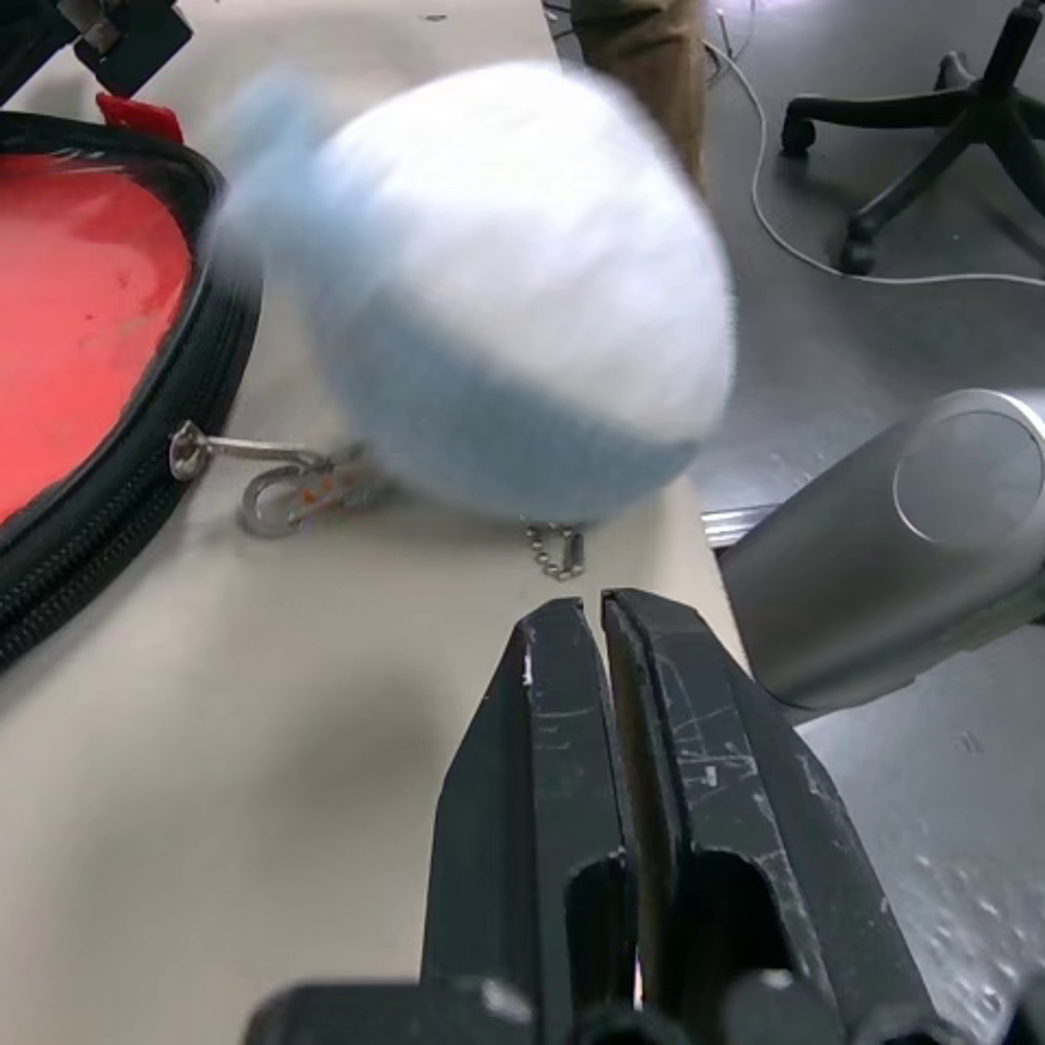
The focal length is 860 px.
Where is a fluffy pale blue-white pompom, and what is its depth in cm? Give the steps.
Location: (497, 244)
Edge pixels: (381, 105), (650, 491)
Size in pixels = sqrt((650 - 381)^2 + (491 - 105)^2) = 470 px
True size ≈ 6.7 cm
Distance from the camera = focal length * true size / size in pixels = 860 * 6.7 / 470 = 12.3 cm
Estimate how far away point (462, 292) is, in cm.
11.1
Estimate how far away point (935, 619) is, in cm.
32.2
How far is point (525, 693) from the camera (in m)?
0.075
